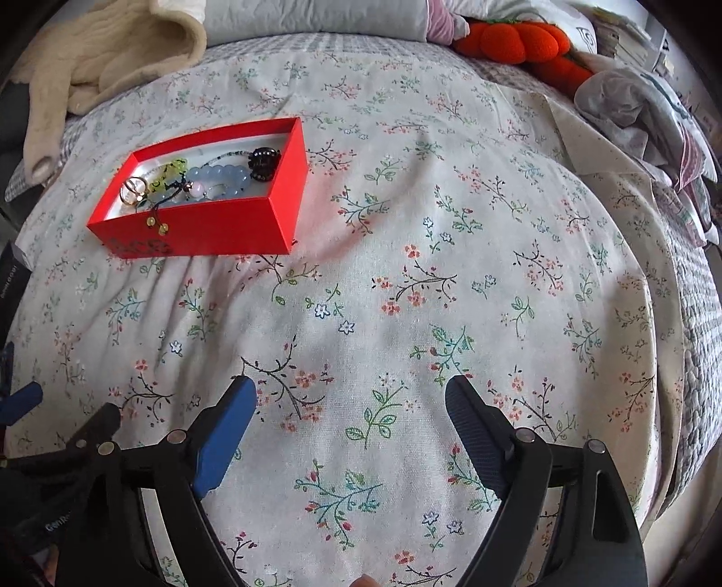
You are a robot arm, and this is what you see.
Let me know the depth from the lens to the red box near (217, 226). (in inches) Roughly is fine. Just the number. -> 6
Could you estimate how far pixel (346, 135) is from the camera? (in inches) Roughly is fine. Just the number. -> 10
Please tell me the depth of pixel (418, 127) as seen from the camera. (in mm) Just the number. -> 262
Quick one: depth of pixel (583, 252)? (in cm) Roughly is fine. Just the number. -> 20
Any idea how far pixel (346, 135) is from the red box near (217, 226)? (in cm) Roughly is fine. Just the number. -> 17
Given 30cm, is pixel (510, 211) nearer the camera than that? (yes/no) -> yes
